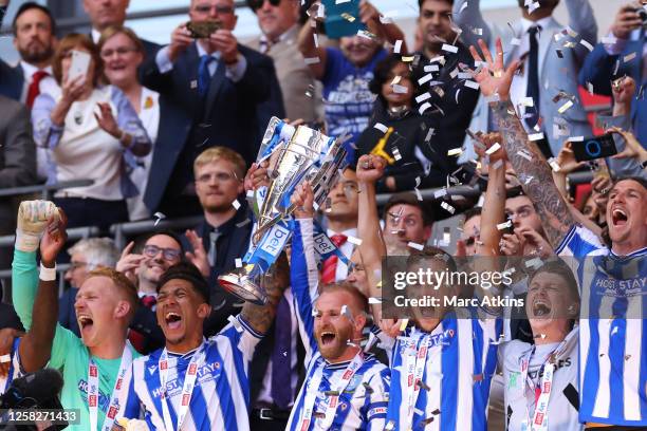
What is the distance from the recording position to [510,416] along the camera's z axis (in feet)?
53.0

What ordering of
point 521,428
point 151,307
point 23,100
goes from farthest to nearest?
point 23,100 → point 151,307 → point 521,428

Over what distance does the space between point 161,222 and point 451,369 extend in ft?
18.5

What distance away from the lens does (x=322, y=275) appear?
19219mm

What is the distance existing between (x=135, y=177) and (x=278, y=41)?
1.51 metres

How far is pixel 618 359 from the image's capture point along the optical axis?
15602 millimetres

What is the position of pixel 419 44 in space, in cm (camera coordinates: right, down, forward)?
(66, -117, 2277)

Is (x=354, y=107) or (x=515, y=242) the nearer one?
(x=515, y=242)

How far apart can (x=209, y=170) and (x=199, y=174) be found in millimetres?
118

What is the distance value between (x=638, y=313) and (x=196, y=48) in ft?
23.0

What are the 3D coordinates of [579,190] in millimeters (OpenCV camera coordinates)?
(1609, -156, 20766)

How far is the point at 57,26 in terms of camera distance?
1051 inches

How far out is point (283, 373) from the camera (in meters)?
17.9

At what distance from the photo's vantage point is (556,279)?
53.5 ft

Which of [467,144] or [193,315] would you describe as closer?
[193,315]

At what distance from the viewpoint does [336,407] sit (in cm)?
1652

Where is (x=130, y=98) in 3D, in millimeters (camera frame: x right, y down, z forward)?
(-1371, -830, 23516)

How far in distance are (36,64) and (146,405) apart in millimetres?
7642

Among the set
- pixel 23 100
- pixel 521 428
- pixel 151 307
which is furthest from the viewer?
pixel 23 100

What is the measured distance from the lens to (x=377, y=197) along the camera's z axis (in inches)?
815

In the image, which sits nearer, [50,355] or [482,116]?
[50,355]

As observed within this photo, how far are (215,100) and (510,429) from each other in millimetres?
6178

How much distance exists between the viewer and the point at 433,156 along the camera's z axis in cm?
2016
